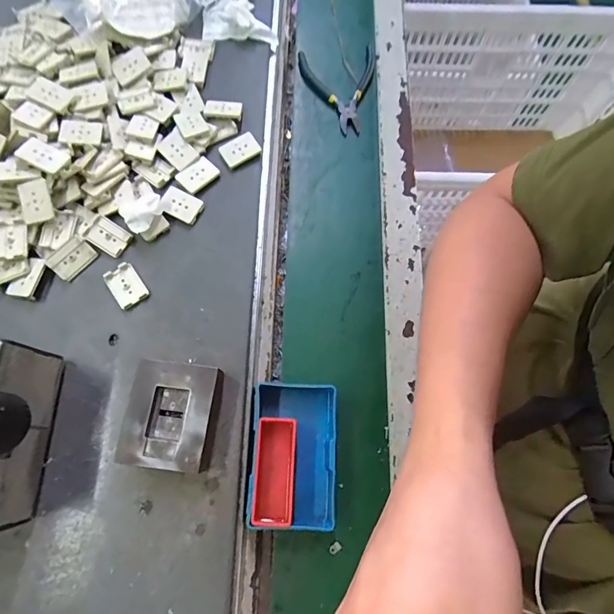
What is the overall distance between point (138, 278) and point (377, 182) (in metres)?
0.268

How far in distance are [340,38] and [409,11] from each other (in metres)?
0.335

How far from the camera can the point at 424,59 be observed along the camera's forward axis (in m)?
0.796

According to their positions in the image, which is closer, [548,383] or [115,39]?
[548,383]

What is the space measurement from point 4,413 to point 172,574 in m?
0.184

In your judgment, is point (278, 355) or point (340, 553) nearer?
point (340, 553)

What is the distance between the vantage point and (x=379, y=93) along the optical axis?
1.549ft

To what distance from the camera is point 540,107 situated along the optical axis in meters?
0.958

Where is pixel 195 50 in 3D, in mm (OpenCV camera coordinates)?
(-123, -282, 442)

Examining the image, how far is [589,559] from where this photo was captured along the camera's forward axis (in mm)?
325

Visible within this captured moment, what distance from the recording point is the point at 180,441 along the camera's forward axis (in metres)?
0.309

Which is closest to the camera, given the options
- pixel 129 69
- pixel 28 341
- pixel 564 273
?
pixel 564 273

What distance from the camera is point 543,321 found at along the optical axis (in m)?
0.362

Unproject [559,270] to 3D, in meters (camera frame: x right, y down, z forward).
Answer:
(0.175, -0.025, 0.278)

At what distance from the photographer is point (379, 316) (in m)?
0.395

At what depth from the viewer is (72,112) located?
394 mm

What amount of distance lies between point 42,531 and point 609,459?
430 mm

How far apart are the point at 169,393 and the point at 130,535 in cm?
11.0

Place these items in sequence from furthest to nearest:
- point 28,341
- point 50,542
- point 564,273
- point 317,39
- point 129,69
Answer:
point 317,39
point 129,69
point 28,341
point 50,542
point 564,273

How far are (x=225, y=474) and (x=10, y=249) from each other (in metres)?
0.275

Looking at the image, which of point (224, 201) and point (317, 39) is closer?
point (224, 201)

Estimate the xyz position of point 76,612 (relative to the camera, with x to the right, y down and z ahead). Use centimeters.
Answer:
(-16.9, 22.4, 29.4)

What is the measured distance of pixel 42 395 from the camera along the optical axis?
30.6 centimetres
